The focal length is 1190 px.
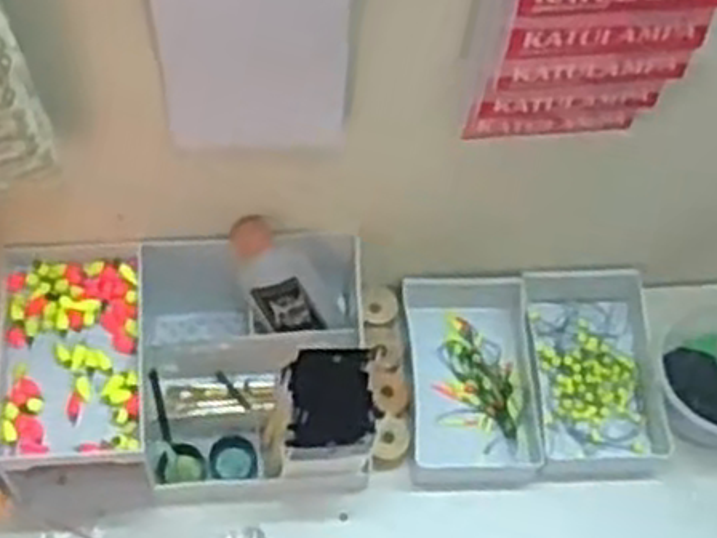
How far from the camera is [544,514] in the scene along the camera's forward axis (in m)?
0.79

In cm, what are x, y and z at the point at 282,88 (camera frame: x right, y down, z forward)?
(-4.0, -9.4, 62.3)

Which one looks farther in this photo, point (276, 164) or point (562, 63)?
point (276, 164)

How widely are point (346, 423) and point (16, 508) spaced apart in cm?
22.9

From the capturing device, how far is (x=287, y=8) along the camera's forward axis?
0.56m

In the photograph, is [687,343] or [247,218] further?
[687,343]

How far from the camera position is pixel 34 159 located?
0.60m

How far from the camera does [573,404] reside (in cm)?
81.9

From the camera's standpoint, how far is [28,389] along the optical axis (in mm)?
714

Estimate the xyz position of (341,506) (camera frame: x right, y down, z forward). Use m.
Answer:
(-0.011, 0.155, 0.774)

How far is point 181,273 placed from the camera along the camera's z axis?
82.4 centimetres

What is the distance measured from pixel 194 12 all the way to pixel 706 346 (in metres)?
0.45

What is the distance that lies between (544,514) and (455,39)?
1.105 ft

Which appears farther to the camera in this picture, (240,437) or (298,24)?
(240,437)

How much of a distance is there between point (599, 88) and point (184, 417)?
1.130 feet

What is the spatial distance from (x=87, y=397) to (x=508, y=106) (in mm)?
305

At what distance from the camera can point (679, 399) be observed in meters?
0.81

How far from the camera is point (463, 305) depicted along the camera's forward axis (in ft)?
2.71

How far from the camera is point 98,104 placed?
24.54 inches

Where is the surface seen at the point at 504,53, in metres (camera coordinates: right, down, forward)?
(0.072, -0.106, 0.593)

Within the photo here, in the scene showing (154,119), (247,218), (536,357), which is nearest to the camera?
(154,119)

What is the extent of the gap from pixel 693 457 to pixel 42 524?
0.43m

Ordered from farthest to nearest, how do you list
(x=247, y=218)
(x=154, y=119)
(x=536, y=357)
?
(x=536, y=357), (x=247, y=218), (x=154, y=119)
